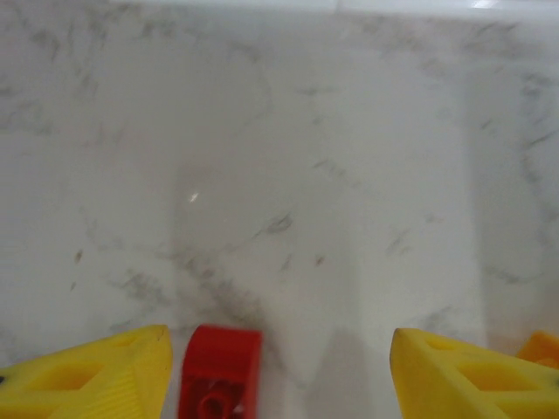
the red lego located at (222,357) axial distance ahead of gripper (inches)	1.6
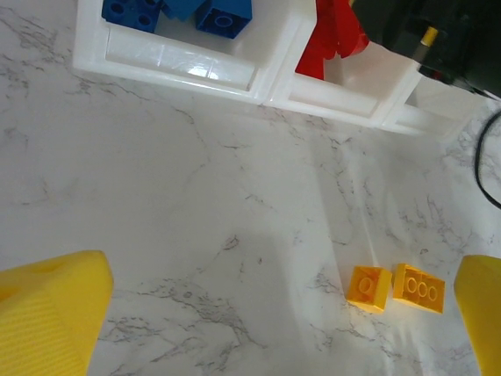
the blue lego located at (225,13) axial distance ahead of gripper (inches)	7.8
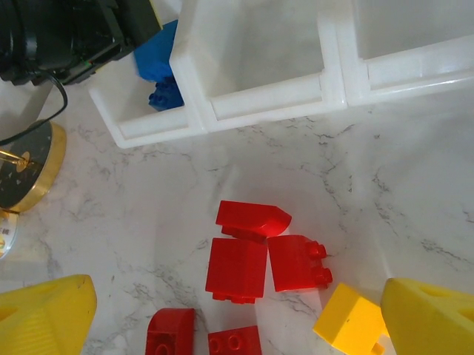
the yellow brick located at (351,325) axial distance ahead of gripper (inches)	1.6
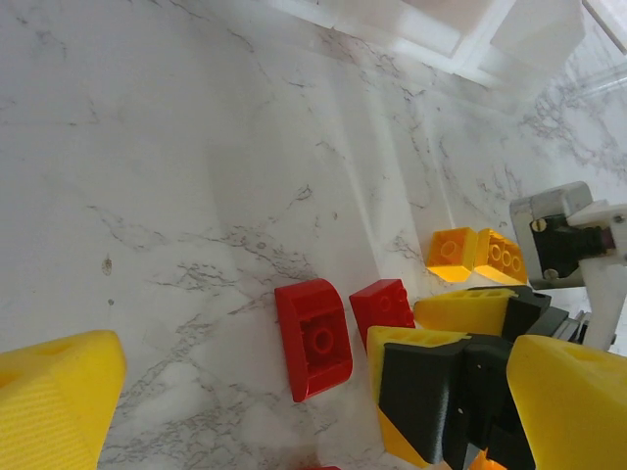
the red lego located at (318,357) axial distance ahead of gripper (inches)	3.1
